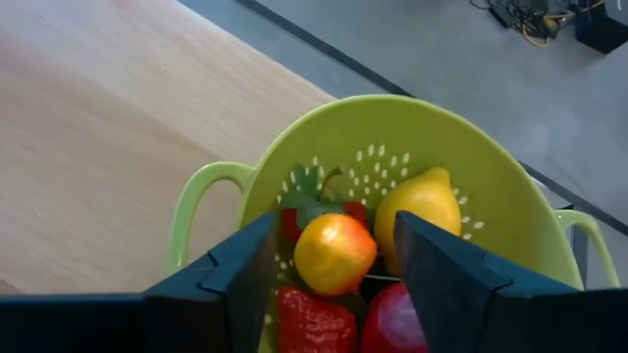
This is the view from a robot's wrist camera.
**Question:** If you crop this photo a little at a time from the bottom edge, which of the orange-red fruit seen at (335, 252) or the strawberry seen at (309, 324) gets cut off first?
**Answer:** the strawberry

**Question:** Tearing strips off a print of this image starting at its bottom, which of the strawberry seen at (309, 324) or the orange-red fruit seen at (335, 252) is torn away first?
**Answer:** the strawberry

